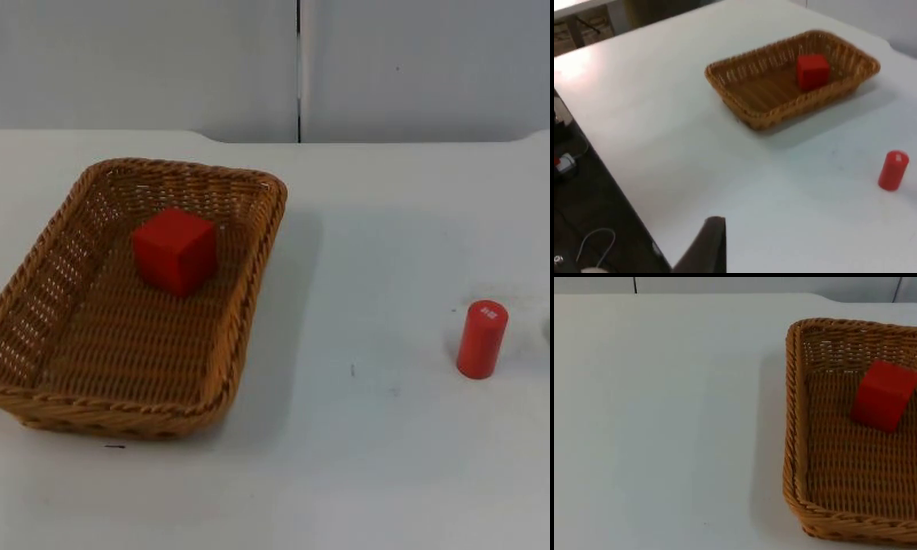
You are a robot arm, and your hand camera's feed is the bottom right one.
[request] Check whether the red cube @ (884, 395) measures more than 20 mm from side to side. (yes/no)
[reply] Yes
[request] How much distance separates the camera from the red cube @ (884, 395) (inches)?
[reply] 19.3 in
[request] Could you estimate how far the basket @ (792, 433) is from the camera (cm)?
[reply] 45.6 cm
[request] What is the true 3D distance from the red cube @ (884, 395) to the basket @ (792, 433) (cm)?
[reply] 11.3 cm
